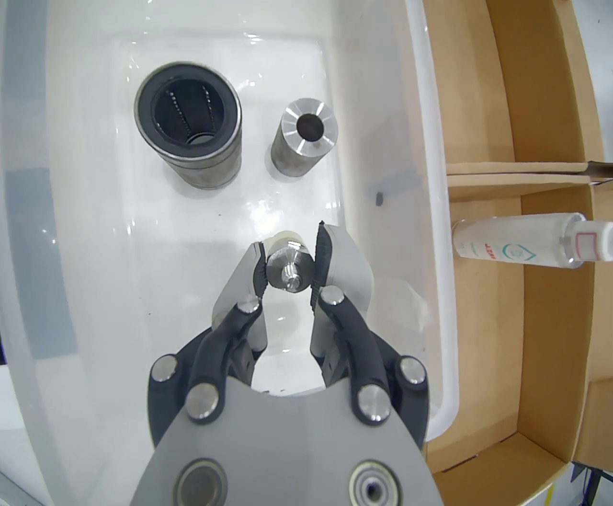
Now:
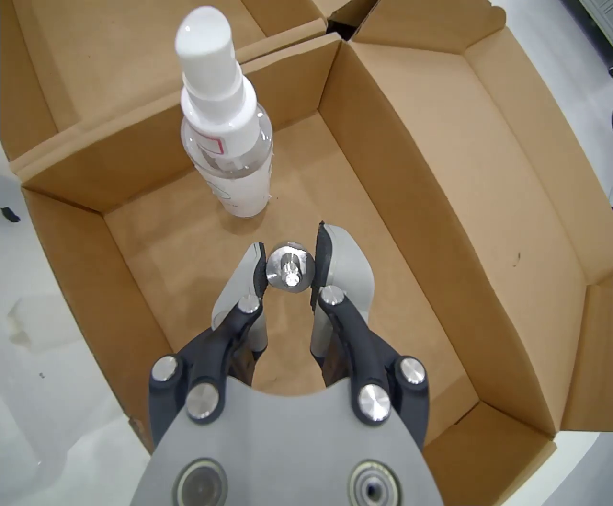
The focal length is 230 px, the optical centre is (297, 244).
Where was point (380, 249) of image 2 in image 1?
[513, 311]
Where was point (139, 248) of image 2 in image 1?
hidden
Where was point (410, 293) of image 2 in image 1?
[515, 346]
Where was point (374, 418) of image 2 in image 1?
on the gripper
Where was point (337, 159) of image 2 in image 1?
hidden
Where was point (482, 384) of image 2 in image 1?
[527, 420]
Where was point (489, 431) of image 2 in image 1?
[524, 450]
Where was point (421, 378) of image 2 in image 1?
on the gripper
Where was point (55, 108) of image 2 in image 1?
hidden
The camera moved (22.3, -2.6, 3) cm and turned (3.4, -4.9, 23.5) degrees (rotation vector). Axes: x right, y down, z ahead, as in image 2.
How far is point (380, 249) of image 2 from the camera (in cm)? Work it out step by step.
Same point in image 1: (513, 311)
Lens distortion: too large to triangulate
Depth by eye ≈ 20.3 cm
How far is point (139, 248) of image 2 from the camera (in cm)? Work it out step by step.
Same point in image 1: hidden, so can't triangulate
Depth by eye ≈ 17.8 cm
